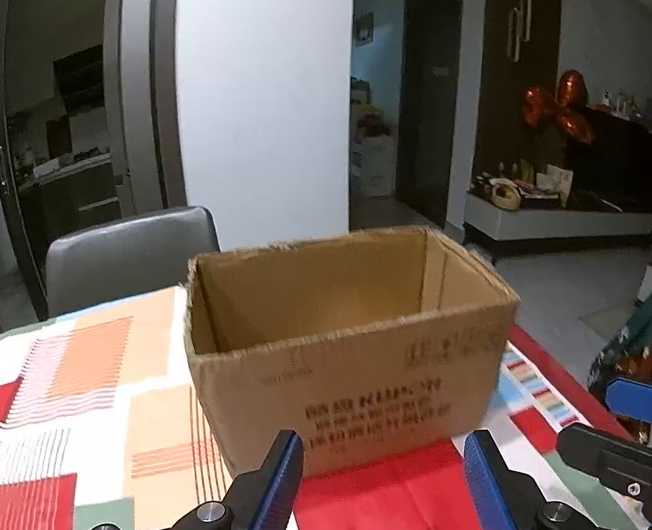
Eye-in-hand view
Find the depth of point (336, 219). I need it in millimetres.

About 1513 mm.

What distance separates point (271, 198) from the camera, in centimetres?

About 141.1 cm from the camera.

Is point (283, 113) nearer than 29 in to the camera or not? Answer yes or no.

no

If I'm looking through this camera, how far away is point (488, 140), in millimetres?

The depth is 2350 mm.

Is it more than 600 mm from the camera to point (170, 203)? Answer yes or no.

yes

